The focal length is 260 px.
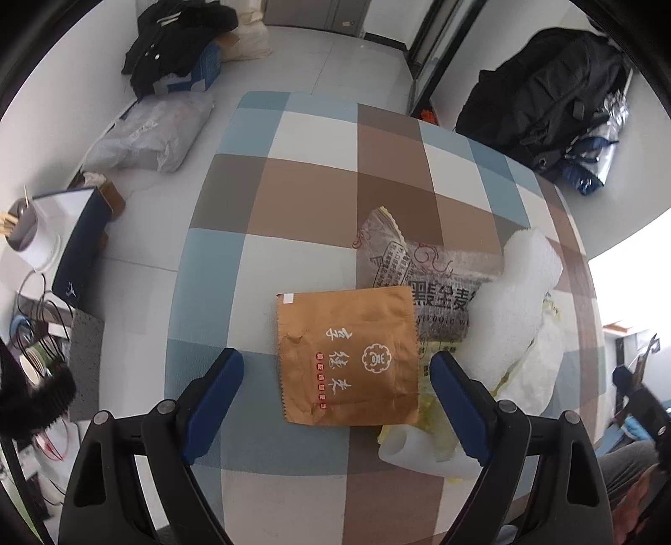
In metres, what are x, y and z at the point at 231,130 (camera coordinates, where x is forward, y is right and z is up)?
(0.159, -0.078, 0.118)

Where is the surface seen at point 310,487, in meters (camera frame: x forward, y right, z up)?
(0.100, -0.012, -0.101)

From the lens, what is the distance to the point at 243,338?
0.118 m

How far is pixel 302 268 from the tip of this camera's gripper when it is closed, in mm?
48

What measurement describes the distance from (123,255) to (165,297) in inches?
7.41

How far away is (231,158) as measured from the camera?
15.0cm

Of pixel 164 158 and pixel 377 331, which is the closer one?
pixel 377 331

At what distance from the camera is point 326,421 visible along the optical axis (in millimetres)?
105

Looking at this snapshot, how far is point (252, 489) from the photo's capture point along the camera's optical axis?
9.3 centimetres

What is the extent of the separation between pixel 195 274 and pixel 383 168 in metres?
0.147

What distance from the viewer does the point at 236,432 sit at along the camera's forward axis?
0.102 meters

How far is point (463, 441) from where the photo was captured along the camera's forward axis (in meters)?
0.070

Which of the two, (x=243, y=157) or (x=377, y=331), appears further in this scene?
(x=243, y=157)

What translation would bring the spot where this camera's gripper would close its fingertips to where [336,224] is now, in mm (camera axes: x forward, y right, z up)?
(20, 2, 71)

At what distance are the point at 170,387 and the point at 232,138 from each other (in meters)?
0.168

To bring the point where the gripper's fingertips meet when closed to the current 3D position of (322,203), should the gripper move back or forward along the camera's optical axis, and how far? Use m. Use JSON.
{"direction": "forward", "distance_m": 0.022}

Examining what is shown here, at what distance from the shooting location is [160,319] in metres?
0.480

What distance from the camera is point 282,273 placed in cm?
13.3

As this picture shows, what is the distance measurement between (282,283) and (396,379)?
7.3cm

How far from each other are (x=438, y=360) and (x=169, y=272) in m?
0.602

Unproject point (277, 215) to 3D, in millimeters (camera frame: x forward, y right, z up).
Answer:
(143, -33, 41)

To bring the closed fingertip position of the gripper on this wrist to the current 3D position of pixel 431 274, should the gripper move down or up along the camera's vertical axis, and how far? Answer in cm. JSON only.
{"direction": "up", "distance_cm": 4.0}

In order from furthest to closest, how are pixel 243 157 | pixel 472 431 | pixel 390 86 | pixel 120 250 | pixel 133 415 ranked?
1. pixel 390 86
2. pixel 120 250
3. pixel 133 415
4. pixel 243 157
5. pixel 472 431

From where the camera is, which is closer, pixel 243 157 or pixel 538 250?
pixel 538 250

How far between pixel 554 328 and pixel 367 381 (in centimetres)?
11.3

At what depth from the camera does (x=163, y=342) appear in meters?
0.468

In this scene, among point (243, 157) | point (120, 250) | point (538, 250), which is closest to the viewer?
point (538, 250)
